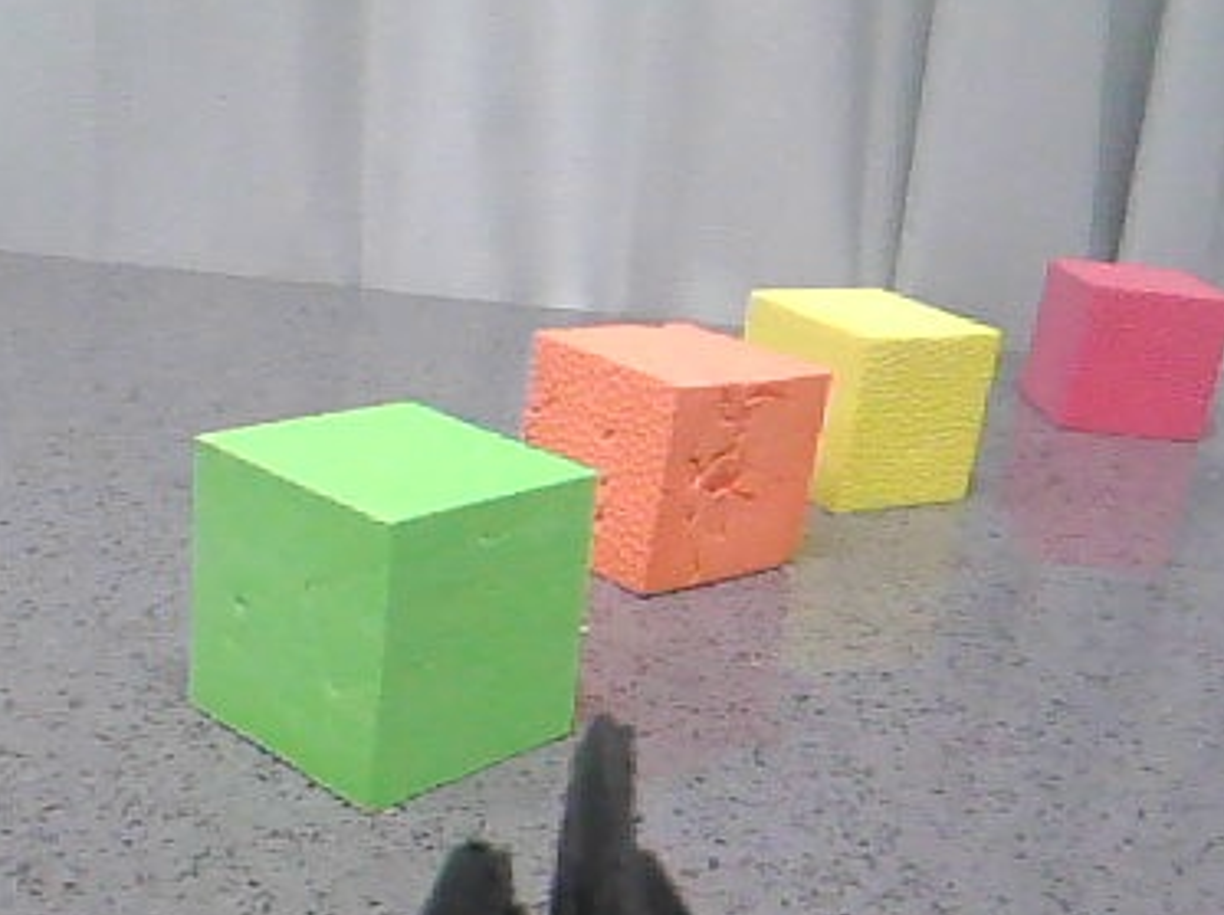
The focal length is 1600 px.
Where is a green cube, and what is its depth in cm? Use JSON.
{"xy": [388, 572], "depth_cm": 29.9}
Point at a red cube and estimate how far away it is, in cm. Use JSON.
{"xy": [1127, 359], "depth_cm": 65.4}
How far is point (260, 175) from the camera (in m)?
0.75
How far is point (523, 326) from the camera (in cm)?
73.5
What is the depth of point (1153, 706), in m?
0.41
